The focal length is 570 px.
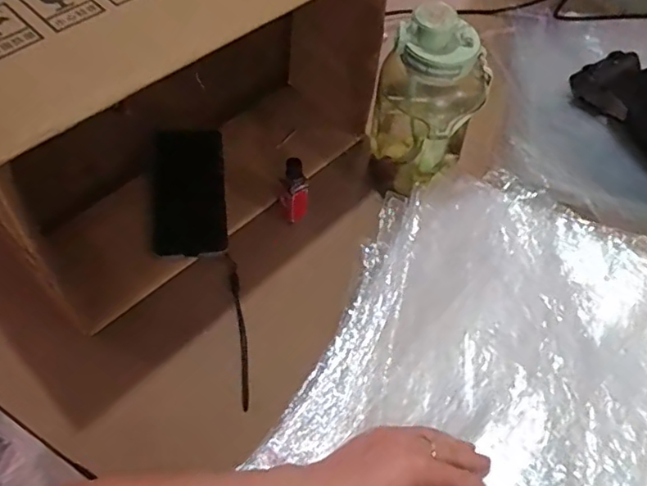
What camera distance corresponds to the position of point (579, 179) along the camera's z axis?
0.67 m

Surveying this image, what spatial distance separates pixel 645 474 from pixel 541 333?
0.458 feet

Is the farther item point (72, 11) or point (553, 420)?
point (553, 420)

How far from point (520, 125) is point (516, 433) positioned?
400mm

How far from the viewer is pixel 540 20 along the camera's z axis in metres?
0.84

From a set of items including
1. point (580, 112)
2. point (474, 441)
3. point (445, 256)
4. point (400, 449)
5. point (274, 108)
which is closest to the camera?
point (400, 449)

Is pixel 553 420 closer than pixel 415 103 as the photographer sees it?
Yes

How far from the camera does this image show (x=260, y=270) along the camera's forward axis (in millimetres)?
600

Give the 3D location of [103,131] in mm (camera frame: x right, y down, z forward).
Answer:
(-224, -114, 578)

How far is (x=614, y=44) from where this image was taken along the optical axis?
818mm

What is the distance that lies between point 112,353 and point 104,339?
0.02 m

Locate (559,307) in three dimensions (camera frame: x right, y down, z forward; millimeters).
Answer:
(233, 64, 554)

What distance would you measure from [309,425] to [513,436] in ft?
0.58

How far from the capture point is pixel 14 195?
0.57 meters

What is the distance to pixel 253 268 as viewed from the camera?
0.60 m

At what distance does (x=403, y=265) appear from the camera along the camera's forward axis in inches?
22.19

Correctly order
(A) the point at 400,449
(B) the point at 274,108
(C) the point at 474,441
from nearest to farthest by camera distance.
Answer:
(A) the point at 400,449, (C) the point at 474,441, (B) the point at 274,108

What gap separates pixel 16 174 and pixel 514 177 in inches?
21.14

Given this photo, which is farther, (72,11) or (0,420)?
(0,420)

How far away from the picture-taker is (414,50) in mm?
523

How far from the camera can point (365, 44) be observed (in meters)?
0.60

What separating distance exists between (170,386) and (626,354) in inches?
17.01

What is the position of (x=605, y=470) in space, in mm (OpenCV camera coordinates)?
(236, 190, 473)
